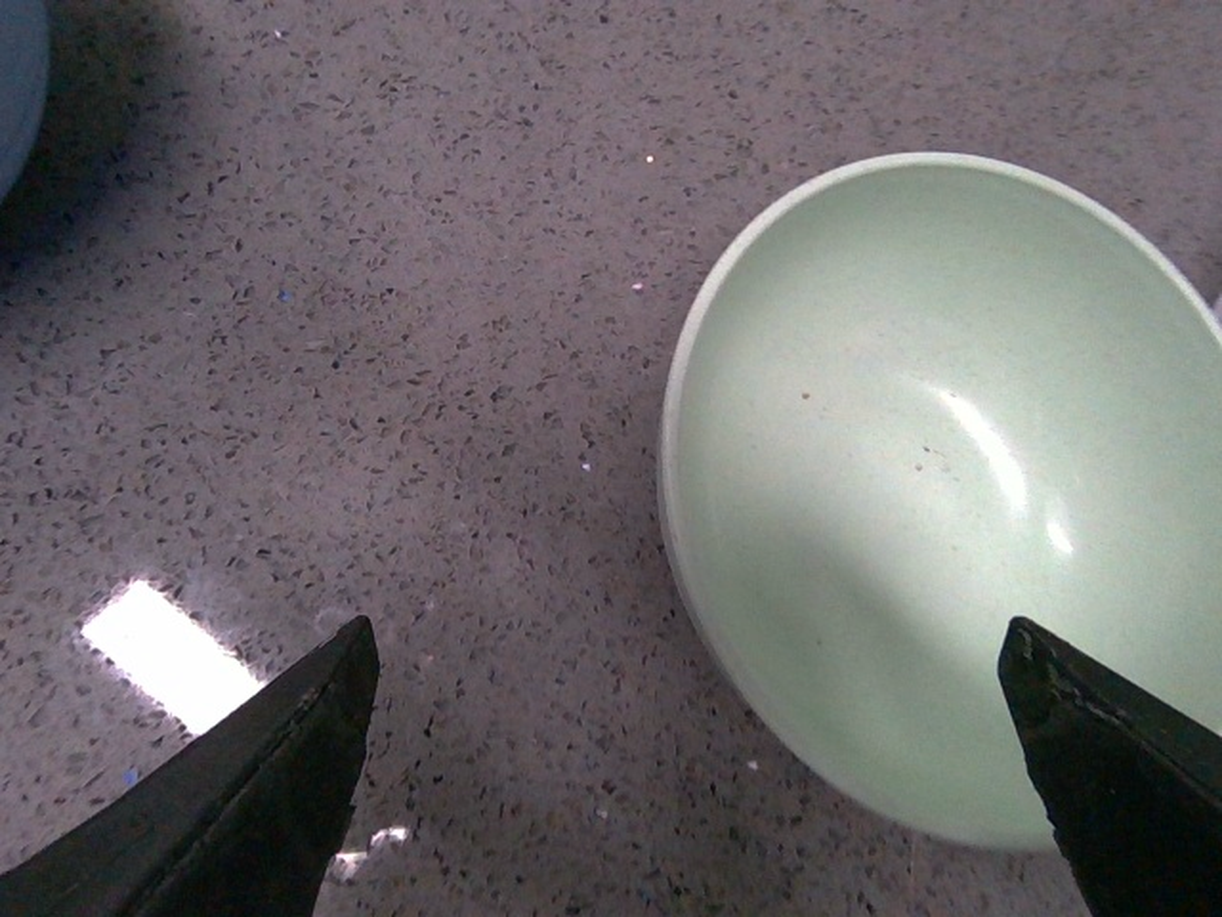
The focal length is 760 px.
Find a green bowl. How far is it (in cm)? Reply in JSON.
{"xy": [934, 486], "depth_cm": 20.1}
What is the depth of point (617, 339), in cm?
20.1
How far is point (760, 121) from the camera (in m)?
0.228
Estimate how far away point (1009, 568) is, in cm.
19.5
